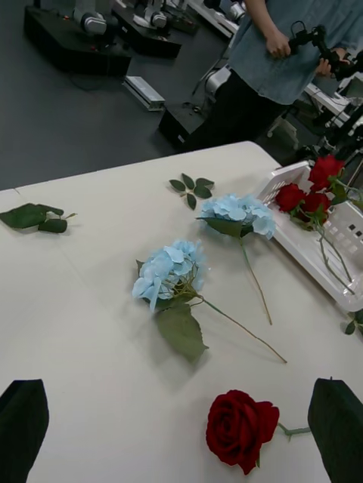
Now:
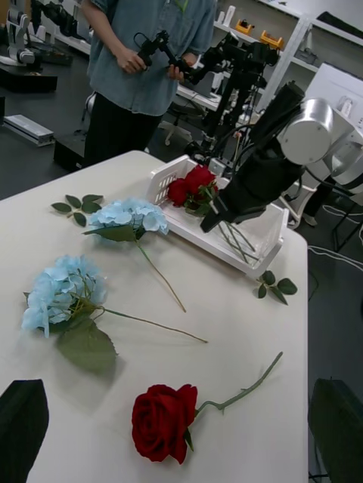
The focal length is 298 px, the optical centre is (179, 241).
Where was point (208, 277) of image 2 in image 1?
[299, 295]
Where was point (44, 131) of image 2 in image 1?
[157, 97]
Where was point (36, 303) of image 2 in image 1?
[150, 276]
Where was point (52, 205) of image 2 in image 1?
[170, 181]
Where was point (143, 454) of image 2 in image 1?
[213, 451]
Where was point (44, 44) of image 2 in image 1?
[176, 10]
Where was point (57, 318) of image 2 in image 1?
[163, 295]
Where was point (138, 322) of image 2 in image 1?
[227, 320]
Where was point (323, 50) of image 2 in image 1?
out of view
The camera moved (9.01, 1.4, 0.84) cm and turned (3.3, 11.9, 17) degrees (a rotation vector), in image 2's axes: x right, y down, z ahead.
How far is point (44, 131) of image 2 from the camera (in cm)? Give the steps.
Match in image 1: (157, 97)
Lens distortion: small
With the camera's turn undone = (157, 97) rotated by (-3.3, -11.9, -17) degrees = (55, 133)
Disparity in x = 55 - 44 = 11 px
Pixels from centre = 55 - 179 = -124 px
Depth = (focal length * move right - pixels from centre * move ahead) / disparity = (298 * 9.01 - (-124) * 0.84) / 11 = (2684.98 - (-104.16)) / 11 = 2789.14 / 11 = 253.6 cm
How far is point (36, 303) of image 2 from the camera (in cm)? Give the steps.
Match in image 1: (150, 276)
Lens distortion: small
With the camera's turn undone = (150, 276) rotated by (-3.3, -11.9, -17) degrees = (101, 312)
Disparity in x = 101 - 36 = 65 px
Pixels from centre = 101 - 179 = -78 px
Depth = (focal length * move right - pixels from centre * move ahead) / disparity = (298 * 9.01 - (-78) * 0.84) / 65 = (2684.98 - (-65.52)) / 65 = 2750.5 / 65 = 42.3 cm
